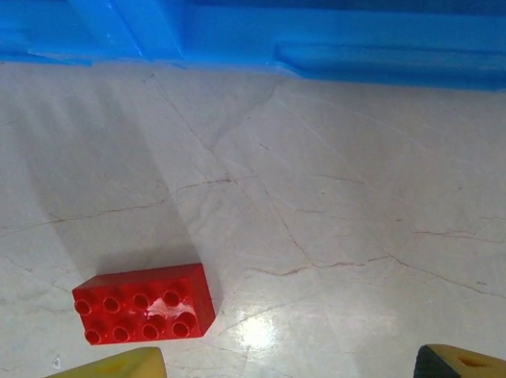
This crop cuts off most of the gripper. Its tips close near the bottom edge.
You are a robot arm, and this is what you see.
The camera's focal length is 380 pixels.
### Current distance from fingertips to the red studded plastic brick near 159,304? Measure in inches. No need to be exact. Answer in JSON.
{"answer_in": 4}

